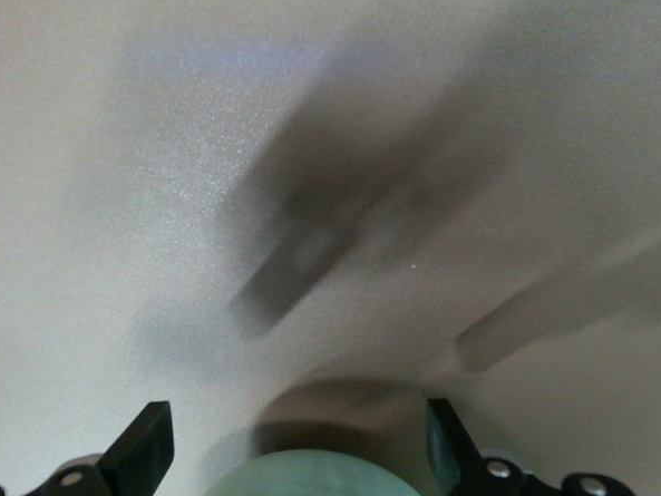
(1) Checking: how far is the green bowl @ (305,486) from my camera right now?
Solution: It's 0.175m away.
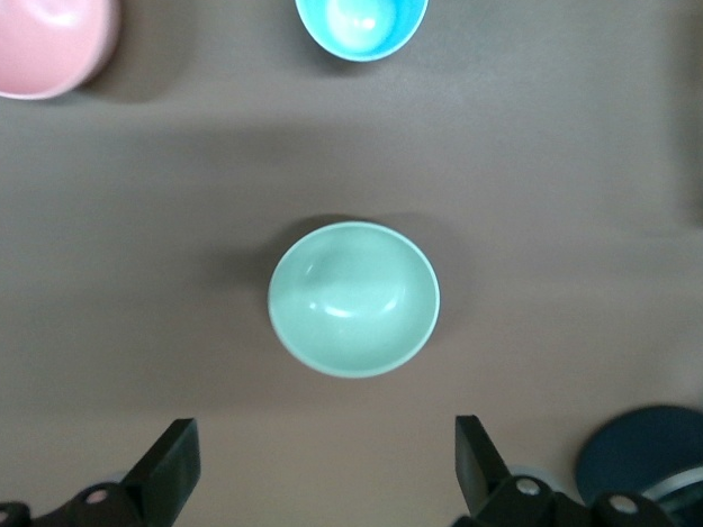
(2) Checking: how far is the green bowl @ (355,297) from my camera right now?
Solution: It's 0.394m away.
